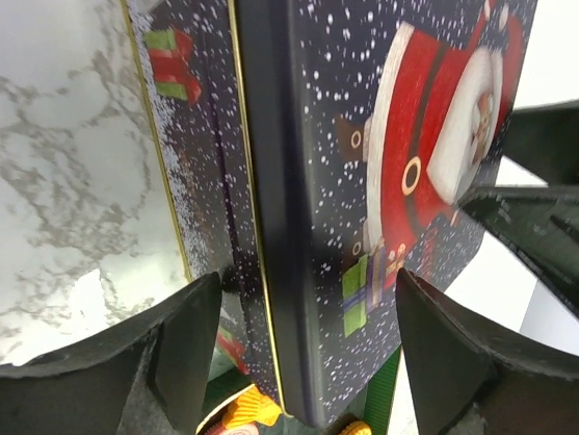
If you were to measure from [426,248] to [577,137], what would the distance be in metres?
0.12

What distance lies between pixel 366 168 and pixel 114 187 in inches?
3.42

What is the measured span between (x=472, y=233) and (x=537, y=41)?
0.806 ft

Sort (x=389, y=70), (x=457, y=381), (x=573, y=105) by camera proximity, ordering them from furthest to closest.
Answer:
(x=573, y=105), (x=389, y=70), (x=457, y=381)

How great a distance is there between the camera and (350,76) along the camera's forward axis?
101 mm

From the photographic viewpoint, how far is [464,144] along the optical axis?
16.6 centimetres

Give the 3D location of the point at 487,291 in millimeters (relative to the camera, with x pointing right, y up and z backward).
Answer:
(243, -91, -484)

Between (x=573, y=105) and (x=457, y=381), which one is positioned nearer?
(x=457, y=381)

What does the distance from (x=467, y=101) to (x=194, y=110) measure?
10.4 centimetres

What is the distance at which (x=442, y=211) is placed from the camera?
0.17 meters

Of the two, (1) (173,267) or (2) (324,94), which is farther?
(1) (173,267)

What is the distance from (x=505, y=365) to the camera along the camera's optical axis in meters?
0.07

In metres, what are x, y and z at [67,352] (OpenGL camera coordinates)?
(-0.043, -0.026, -0.080)

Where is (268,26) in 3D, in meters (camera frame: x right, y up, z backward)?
(-0.004, 0.039, -0.085)

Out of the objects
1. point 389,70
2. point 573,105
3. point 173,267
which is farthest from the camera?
point 573,105

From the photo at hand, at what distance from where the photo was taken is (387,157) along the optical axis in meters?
0.12

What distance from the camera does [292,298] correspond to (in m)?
0.12

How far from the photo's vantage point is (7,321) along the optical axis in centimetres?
13.4

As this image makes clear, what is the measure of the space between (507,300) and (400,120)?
54.6 centimetres

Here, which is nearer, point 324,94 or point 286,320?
point 324,94

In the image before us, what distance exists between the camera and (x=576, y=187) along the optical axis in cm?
15.6

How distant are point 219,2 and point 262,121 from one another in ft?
0.09

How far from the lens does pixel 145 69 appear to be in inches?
5.17
